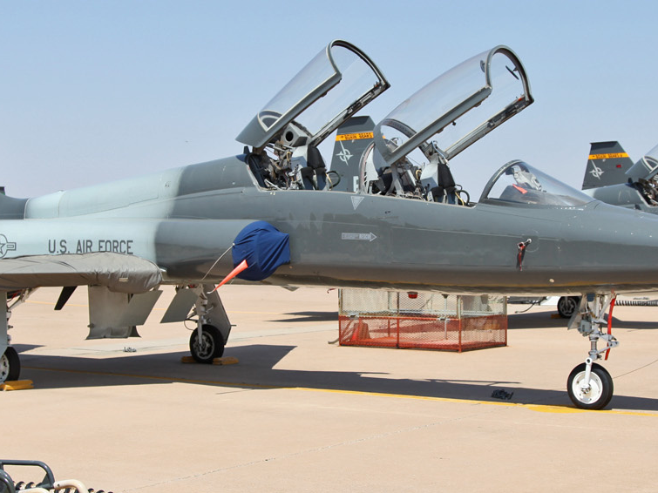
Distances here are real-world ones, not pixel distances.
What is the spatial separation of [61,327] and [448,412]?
1329 cm

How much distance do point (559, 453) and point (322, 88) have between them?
5801mm

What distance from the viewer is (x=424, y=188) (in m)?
10.7

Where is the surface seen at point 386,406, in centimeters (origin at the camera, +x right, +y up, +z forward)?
(59, -162, 985)

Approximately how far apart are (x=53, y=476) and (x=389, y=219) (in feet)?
16.5

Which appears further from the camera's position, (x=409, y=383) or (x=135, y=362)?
(x=135, y=362)

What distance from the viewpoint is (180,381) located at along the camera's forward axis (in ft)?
39.2

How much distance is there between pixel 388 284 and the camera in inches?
421

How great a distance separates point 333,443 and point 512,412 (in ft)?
7.59

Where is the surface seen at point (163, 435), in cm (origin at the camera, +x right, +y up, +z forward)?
(-140, -161, 830)

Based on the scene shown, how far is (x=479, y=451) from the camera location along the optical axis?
7.52 metres

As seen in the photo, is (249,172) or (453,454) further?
(249,172)

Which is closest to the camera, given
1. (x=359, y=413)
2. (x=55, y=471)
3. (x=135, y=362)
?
(x=55, y=471)

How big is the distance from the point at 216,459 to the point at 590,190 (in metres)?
17.8

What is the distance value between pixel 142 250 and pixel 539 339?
320 inches

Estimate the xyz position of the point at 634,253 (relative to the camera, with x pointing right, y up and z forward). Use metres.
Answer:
(2.88, -0.06, 9.04)

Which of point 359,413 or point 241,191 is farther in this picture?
point 241,191

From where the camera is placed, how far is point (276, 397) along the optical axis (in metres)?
10.5

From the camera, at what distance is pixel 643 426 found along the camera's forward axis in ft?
28.1

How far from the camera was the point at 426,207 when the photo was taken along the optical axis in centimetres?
1030

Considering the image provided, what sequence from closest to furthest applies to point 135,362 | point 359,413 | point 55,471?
point 55,471, point 359,413, point 135,362

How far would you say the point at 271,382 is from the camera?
464 inches

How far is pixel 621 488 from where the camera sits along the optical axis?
248 inches
